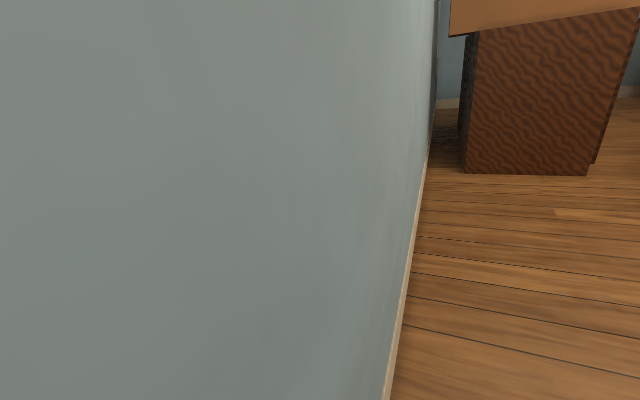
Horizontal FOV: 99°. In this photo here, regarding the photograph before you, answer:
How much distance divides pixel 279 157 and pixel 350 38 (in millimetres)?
171

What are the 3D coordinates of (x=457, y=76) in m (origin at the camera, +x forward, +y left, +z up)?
(3.694, -1.846, 1.658)

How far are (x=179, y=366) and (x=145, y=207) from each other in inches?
2.39

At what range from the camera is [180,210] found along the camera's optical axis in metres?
0.097

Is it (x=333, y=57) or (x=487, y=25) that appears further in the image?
(x=487, y=25)

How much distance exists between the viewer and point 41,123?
6.2cm

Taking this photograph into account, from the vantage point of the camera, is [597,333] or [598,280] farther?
[598,280]

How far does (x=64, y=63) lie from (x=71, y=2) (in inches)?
0.58

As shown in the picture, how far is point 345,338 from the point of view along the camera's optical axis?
12.04 inches

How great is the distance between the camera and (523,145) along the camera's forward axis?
168.6cm

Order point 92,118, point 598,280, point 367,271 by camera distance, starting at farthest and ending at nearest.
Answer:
point 598,280, point 367,271, point 92,118

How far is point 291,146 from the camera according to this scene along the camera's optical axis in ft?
0.549

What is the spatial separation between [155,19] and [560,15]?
7.059 ft

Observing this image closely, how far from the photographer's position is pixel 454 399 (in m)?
0.698

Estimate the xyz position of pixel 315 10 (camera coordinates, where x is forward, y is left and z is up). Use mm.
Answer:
(186, 3, 128)

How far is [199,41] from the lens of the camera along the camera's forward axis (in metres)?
0.100

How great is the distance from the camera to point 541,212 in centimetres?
137.2

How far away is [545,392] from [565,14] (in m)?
1.829

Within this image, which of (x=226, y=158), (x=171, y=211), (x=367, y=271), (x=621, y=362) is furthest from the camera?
(x=621, y=362)

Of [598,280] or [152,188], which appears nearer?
[152,188]

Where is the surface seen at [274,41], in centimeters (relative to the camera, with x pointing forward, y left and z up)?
(14.4, 2.4, 8.3)

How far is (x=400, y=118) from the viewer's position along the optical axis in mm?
608

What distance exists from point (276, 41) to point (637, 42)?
4.721m
